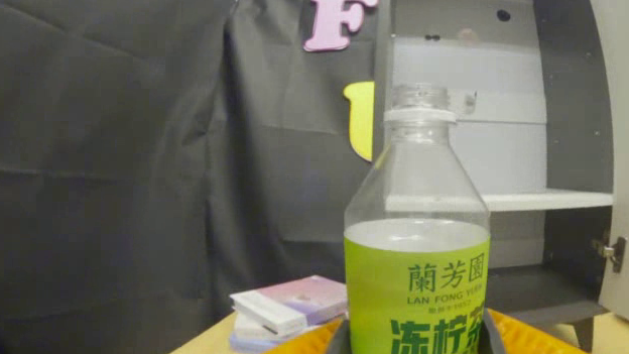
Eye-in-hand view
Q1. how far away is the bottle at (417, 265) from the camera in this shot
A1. 0.096 meters

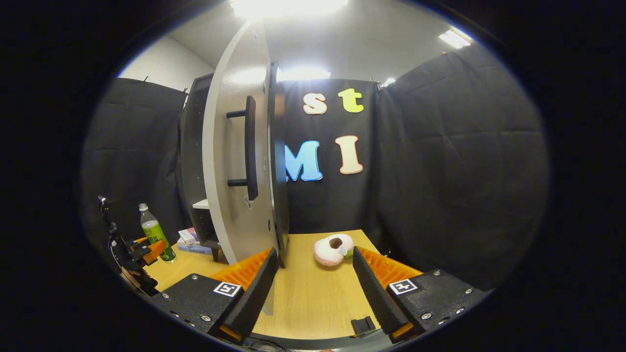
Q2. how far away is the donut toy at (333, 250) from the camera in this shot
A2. 0.604 meters

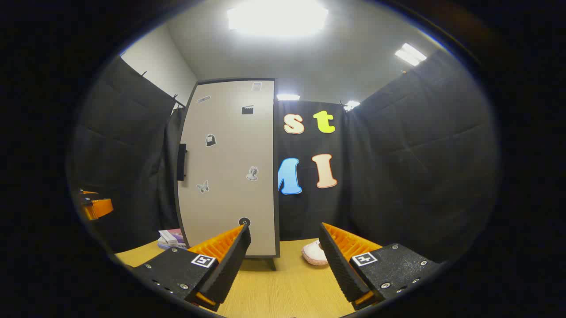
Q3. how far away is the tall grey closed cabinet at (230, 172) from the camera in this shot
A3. 0.452 meters

